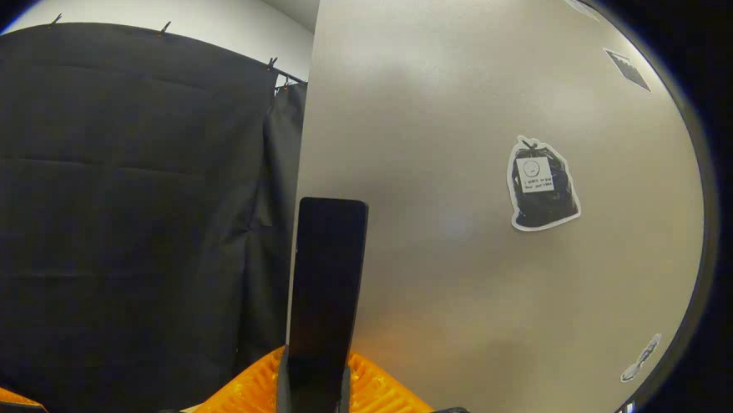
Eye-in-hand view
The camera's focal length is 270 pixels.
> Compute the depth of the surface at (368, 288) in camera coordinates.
153 mm
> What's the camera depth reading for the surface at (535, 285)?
127 mm
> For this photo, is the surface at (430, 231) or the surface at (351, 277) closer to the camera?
the surface at (351, 277)
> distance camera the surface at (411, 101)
166 mm
